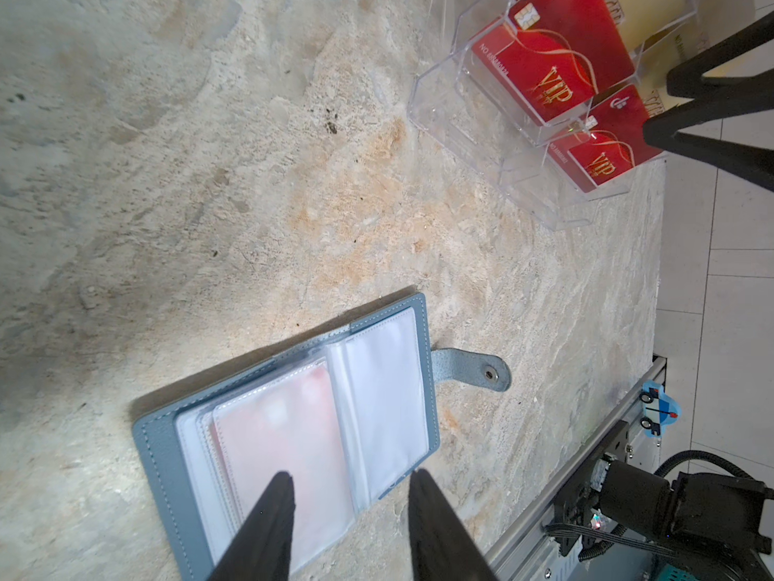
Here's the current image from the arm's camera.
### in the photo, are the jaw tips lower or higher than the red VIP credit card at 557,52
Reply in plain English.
The jaw tips are lower in the photo.

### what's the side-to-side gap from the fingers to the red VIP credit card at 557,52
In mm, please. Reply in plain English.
The left-right offset of the red VIP credit card at 557,52 with respect to the end effector is 116 mm to the right.

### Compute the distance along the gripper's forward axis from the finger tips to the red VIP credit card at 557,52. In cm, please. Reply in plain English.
The remaining forward travel before the fingers are even with the red VIP credit card at 557,52 is 16.0 cm.

